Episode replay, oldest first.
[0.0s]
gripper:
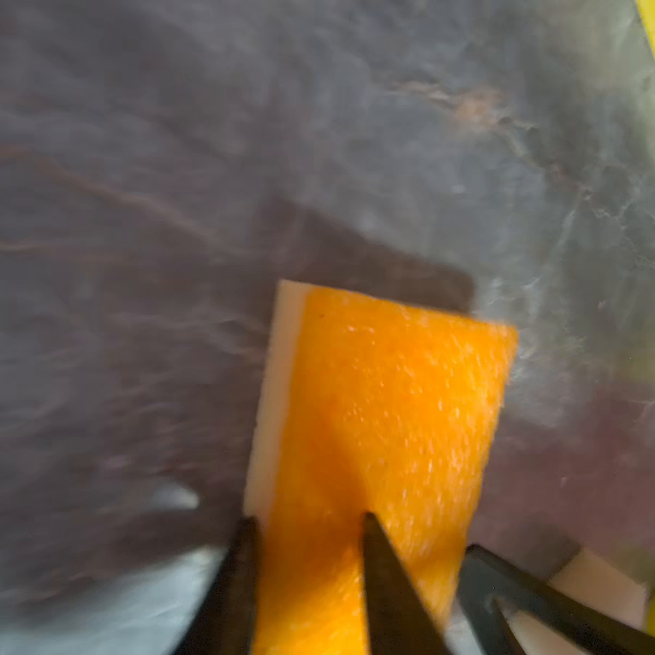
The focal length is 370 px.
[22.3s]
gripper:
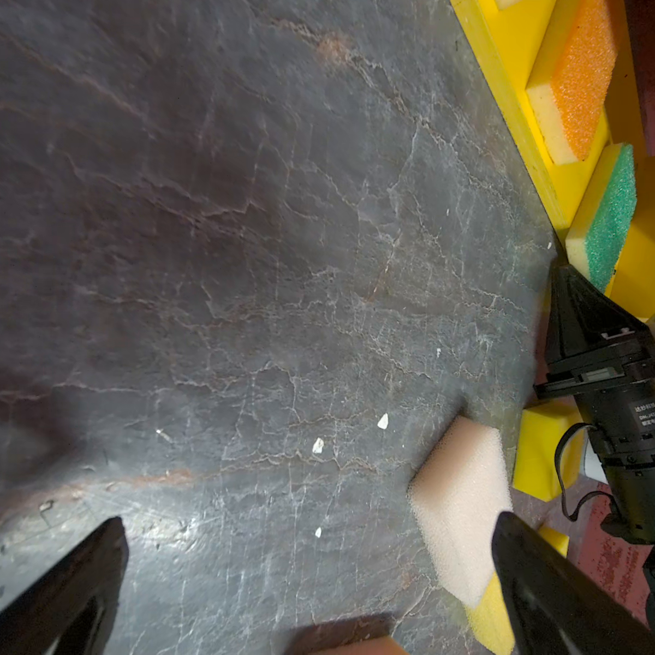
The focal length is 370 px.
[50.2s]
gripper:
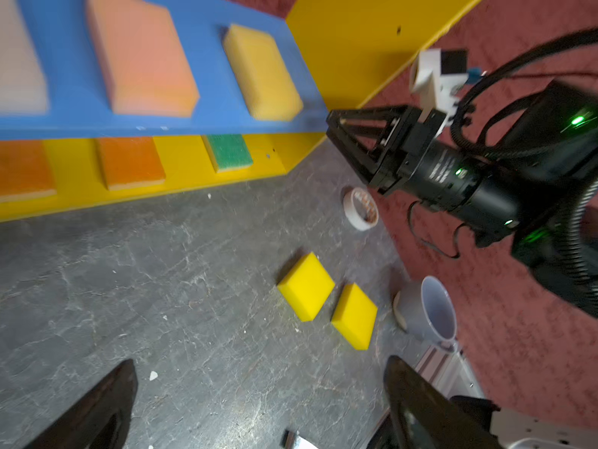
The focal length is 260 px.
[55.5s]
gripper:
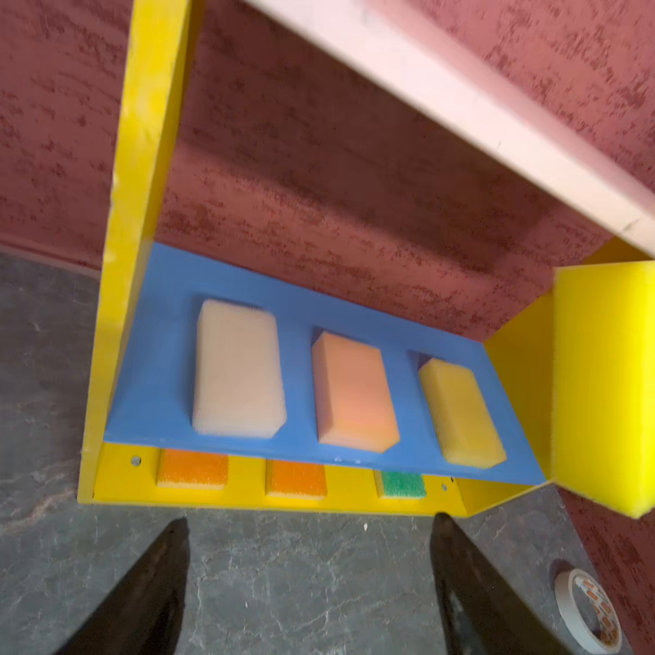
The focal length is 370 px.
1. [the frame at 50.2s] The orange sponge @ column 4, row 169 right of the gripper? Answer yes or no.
no
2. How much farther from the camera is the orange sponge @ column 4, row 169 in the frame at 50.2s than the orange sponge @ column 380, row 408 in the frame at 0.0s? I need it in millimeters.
170
